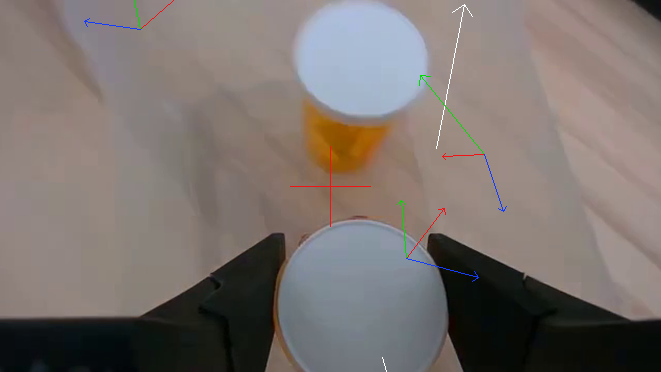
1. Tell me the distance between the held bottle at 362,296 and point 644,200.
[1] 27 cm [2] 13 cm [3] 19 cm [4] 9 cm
3
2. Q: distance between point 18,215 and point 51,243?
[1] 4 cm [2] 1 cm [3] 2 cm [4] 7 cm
3
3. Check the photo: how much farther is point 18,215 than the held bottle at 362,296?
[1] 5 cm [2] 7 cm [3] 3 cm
2
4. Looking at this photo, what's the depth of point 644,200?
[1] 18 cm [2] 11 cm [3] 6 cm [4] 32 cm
1
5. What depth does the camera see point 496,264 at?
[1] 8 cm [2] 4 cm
1
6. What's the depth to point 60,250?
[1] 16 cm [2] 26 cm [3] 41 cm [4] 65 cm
1
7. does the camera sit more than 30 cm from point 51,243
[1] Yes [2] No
2
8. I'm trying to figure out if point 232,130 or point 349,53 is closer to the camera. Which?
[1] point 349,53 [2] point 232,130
1
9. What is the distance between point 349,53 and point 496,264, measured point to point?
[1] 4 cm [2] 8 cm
2
